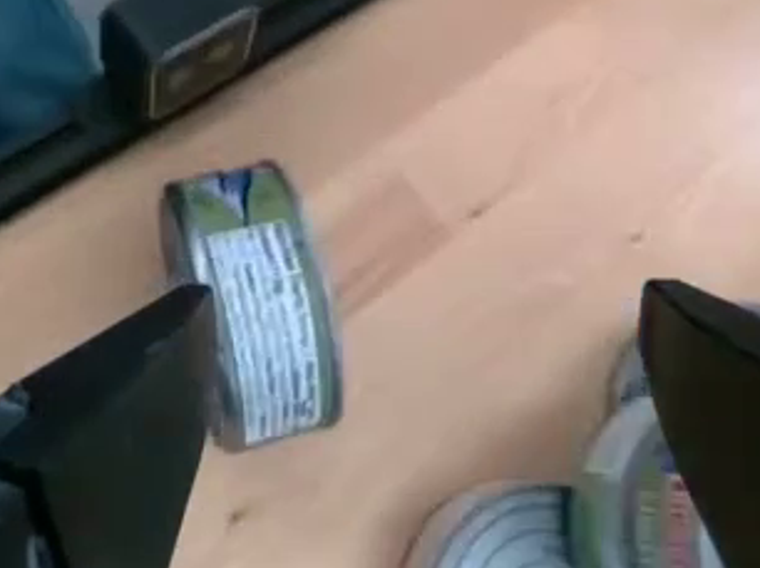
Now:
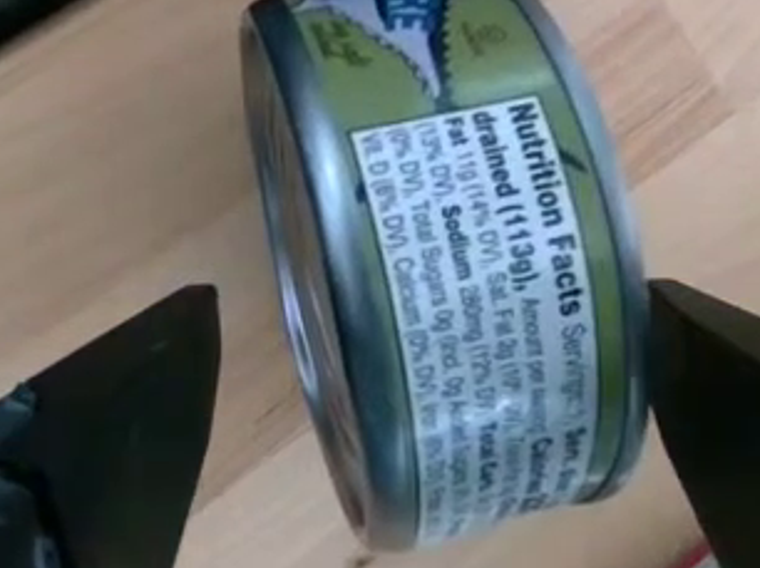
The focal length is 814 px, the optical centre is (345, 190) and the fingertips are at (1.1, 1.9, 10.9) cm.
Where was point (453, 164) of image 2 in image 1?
[248, 247]
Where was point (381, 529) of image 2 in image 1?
[230, 435]
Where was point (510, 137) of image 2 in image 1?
[272, 235]
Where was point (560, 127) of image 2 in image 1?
[294, 230]
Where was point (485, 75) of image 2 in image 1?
[264, 212]
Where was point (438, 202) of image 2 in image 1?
[242, 262]
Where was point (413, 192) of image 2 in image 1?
[231, 259]
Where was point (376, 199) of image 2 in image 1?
[216, 263]
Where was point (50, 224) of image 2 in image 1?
[48, 314]
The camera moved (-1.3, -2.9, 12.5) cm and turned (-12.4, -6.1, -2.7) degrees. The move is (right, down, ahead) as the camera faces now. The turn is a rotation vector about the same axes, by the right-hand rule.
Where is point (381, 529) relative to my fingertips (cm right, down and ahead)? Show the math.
In image 1: (230, 435)
Lens distortion: small
With the camera's turn undone = (230, 435) rotated by (12.4, 6.1, 2.7) degrees = (314, 247)
Parallax in y = 247 - 529 = -282 px
Pixels from centre = 247 - 190 = 57 px
Depth = (focal length × move down - pixels from centre × move ahead) / parallax = (814 × (-2.9) - 57 × 12.5) / (-282) = (-2360.6 - 712.5) / (-282) = -3073.1 / (-282) = 10.9 cm
Right of the camera = (x - centre x) × depth / focal length = (381 - 345) × 10.9 / 814 = 0.5 cm
Down from the camera = (y - centre y) × depth / focal length = (529 - 190) × 10.9 / 814 = 4.5 cm
Offset = (right, down, depth) - fingertips = (0.5, 4.5, 10.9) - (1.1, 1.9, 10.9) = (-0.6, 2.6, 0.0) cm
Between the fingers? no
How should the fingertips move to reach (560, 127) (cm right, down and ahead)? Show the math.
In image 1: (294, 230)
Lens distortion: small
With the camera's turn undone = (294, 230) rotated by (12.4, 6.1, 2.7) degrees = (383, 52)
Parallax in x = 383 - 560 = -177 px
Pixels from centre = 383 - 345 = 38 px
Depth = (focal length × move right - pixels from centre × move ahead) / parallax = (814 × (-1.3) - 38 × 12.5) / (-177) = (-1058.2 - 475) / (-177) = -1533.2 / (-177) = 8.7 cm
Right of the camera = (x - centre x) × depth / focal length = (560 - 345) × 8.7 / 814 = 2.3 cm
Down from the camera = (y - centre y) × depth / focal length = (127 - 190) × 8.7 / 814 = -0.7 cm
Offset = (right, down, depth) - fingertips = (2.3, -0.7, 8.7) - (1.1, 1.9, 10.9) = (1.2, -2.6, -2.2) cm
Between the fingers? no
